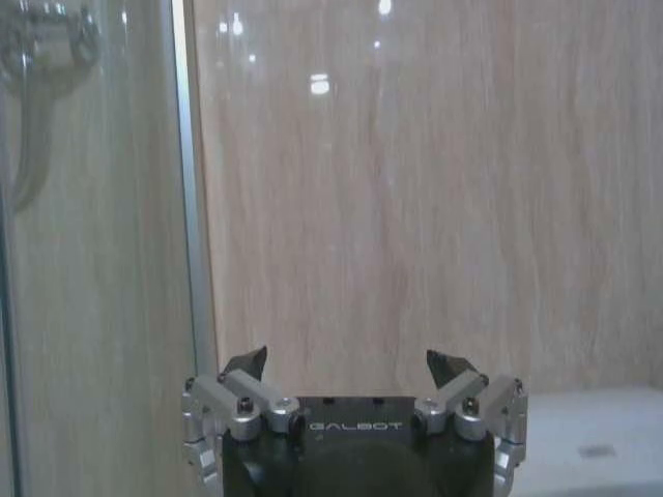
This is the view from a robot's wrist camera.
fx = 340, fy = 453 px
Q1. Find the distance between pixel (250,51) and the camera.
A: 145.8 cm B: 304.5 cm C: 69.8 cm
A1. C: 69.8 cm

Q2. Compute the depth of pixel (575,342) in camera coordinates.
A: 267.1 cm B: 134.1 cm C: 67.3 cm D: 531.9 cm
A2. C: 67.3 cm

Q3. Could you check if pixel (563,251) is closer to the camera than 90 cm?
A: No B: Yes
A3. B: Yes

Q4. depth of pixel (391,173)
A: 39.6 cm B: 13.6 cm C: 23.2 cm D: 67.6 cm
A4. D: 67.6 cm

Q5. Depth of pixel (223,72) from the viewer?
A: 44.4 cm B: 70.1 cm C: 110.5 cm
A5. B: 70.1 cm

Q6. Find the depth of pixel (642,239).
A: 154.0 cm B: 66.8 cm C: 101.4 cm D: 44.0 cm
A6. B: 66.8 cm

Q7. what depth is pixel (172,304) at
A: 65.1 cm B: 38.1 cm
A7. A: 65.1 cm

